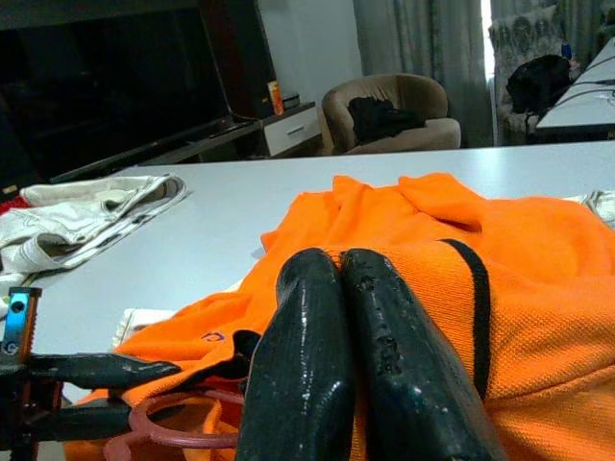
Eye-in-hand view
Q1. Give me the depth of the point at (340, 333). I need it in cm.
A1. Close to 6.3 cm.

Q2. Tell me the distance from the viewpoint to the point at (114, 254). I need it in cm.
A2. It's 67.6 cm away.

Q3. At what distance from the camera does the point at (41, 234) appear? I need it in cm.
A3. 65.1 cm from the camera.

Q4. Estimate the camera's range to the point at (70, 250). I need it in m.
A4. About 0.720 m.

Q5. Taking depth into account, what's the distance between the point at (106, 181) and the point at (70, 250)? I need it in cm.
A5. About 29.2 cm.

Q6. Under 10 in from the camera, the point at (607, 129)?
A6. no

